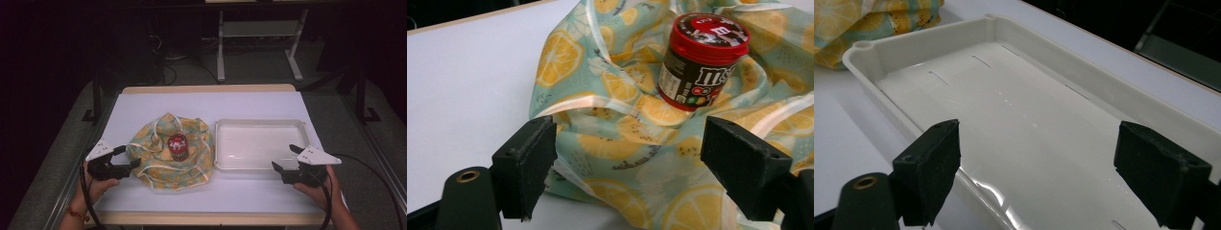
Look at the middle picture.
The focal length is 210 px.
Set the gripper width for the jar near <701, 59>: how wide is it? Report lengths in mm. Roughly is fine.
A grasp on the jar near <701, 59> requires a jaw opening of about 59 mm.
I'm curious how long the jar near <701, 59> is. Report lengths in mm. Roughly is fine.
The estimated length of the jar near <701, 59> is 90 mm.
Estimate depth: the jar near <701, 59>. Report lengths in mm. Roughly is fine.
From the lens, the jar near <701, 59> is about 170 mm away.
